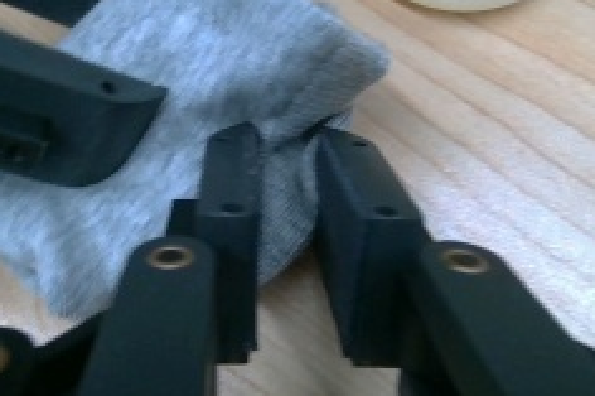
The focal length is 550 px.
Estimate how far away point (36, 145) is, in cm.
8.2
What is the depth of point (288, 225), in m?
0.090
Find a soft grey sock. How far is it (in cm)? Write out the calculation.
Location: (210, 23)
Edges: (41, 293), (315, 4)
Span in pixels = sqrt((315 - 41)^2 + (293 - 4)^2) = 398 px
Actual span: about 6.6 cm
Depth = focal length * actual span / span in pixels = 550 * 6.6 / 398 = 9.1 cm
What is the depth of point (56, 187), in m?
0.095
